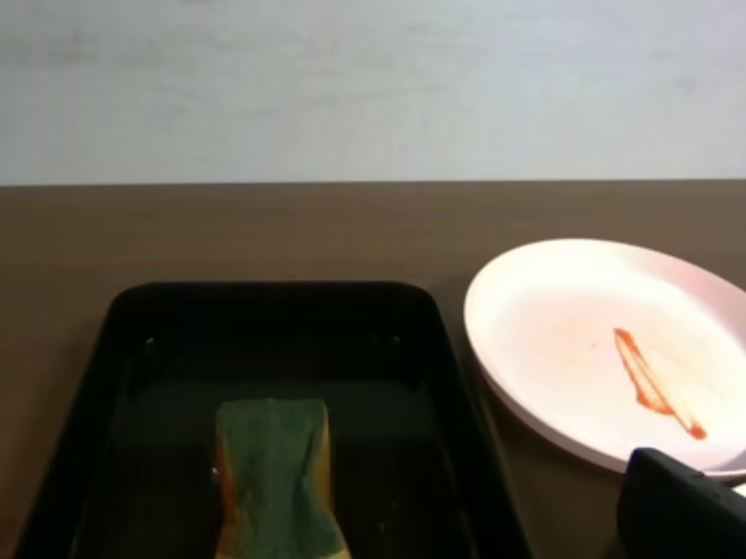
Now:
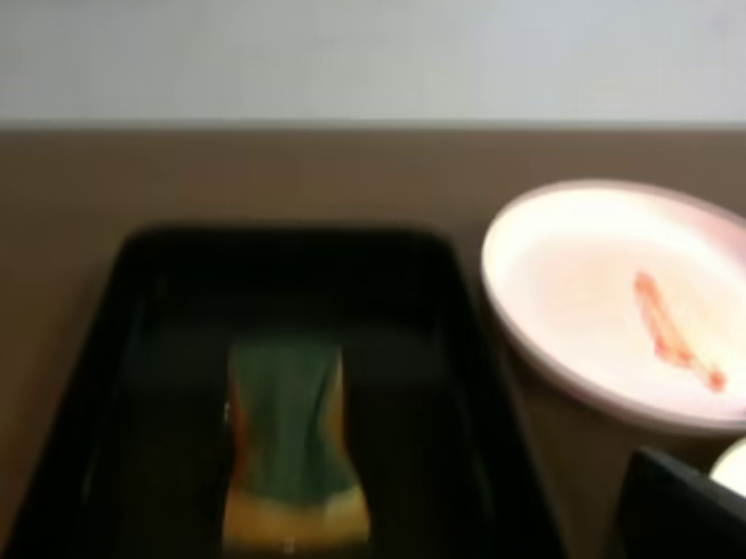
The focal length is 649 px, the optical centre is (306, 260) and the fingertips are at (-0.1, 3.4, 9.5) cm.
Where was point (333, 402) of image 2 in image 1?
[320, 460]
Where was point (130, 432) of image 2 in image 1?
[117, 495]
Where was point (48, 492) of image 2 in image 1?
[35, 558]
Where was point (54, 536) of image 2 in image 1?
out of view
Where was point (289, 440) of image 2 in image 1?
[276, 500]
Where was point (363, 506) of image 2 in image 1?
out of view
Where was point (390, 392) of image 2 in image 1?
[378, 447]
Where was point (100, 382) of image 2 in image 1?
[88, 444]
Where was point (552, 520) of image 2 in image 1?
out of view
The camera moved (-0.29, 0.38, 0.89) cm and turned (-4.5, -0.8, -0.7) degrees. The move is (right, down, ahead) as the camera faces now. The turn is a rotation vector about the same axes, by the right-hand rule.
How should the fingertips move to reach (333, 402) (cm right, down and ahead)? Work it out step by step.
Match in image 1: (320, 460)
Lens distortion: small
Without the rotation = (320, 460) rotated by (4.5, 0.8, 0.7) degrees = (327, 406)
Parallax in x = 327 - 333 = -6 px, too small to triangulate
Depth by eye ≈ 28.6 cm
Right of the camera = (x - centre x) * depth / focal length = (333 - 306) * 28.6 / 649 = 1.2 cm
Down from the camera = (y - centre y) * depth / focal length = (402 - 260) * 28.6 / 649 = 6.3 cm
Offset = (right, down, depth) - fingertips = (1.2, 6.3, 28.6) - (-0.1, 3.4, 9.5) = (1.3, 2.9, 19.1) cm
Is that point where the fingertips would close? no
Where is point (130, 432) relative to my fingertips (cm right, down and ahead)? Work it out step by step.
Match in image 1: (117, 495)
Lens distortion: small
Without the rotation = (117, 495) rotated by (4.5, 0.8, 0.7) degrees = (129, 436)
Parallax in y = 436 - 432 = 4 px, too small to triangulate
Depth by eye ≈ 30.1 cm
Right of the camera = (x - centre x) * depth / focal length = (130 - 306) * 30.1 / 649 = -8.2 cm
Down from the camera = (y - centre y) * depth / focal length = (432 - 260) * 30.1 / 649 = 8.0 cm
Offset = (right, down, depth) - fingertips = (-8.2, 8.0, 30.1) - (-0.1, 3.4, 9.5) = (-8.1, 4.6, 20.6) cm
Is that point where the fingertips would close? no
